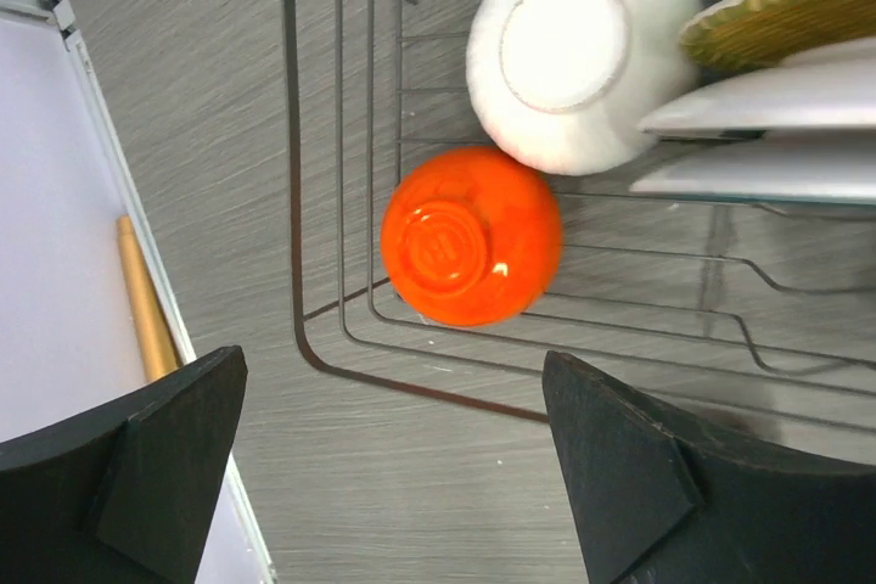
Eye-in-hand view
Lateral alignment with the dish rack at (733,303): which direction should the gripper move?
right
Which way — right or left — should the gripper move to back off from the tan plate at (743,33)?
left
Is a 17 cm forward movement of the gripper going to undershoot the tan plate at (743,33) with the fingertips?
no
